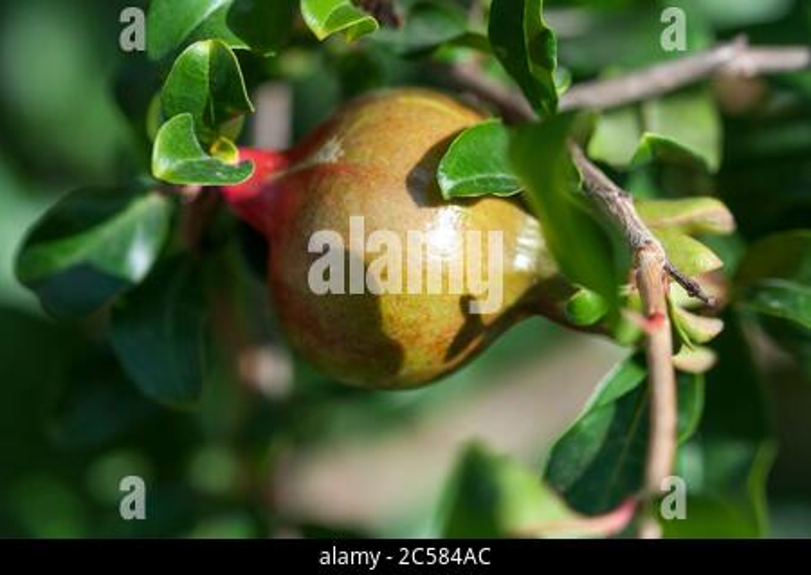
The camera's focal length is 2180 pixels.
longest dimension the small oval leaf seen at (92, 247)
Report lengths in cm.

~2.7 cm

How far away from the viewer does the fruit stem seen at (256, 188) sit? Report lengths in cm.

~33.4 cm

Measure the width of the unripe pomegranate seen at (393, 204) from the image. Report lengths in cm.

~4.3 cm

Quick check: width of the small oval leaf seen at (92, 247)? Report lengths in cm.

~1.8 cm

